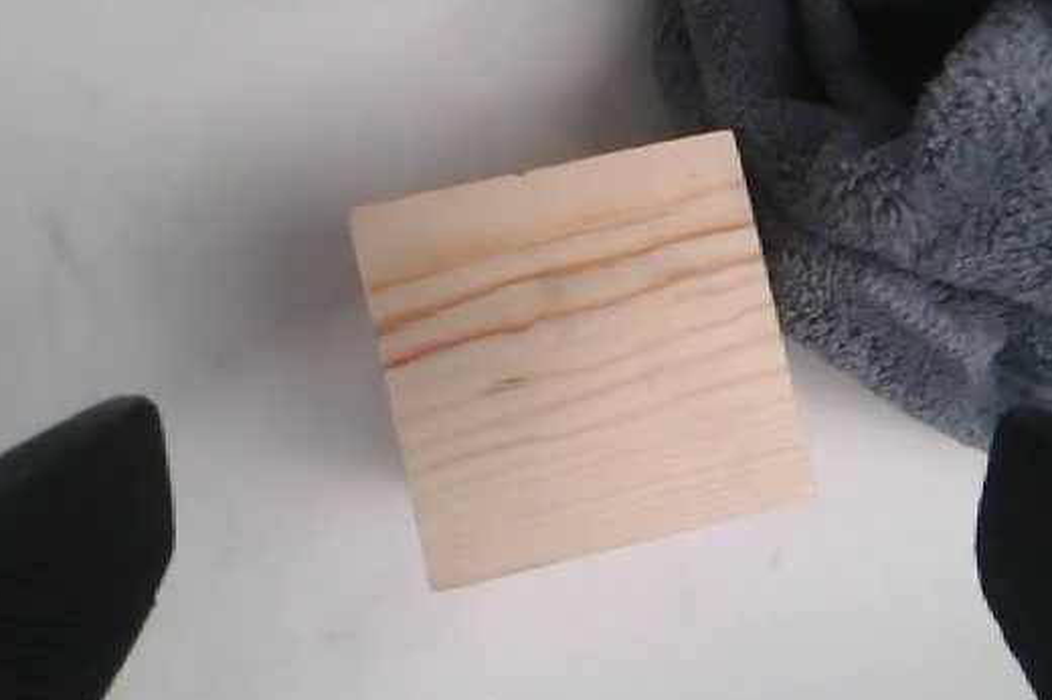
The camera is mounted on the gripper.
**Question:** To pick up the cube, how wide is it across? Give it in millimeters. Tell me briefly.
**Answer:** roughly 77 millimetres

